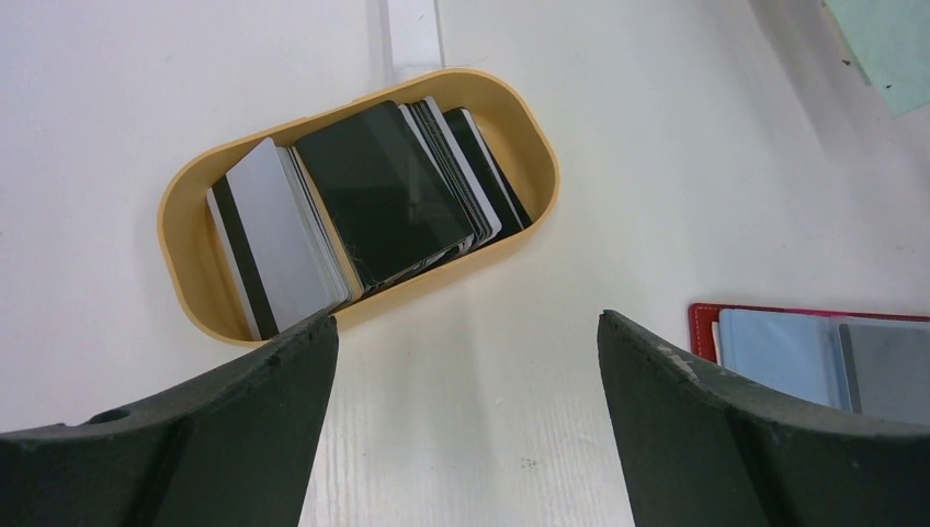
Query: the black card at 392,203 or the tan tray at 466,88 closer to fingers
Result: The answer is the black card.
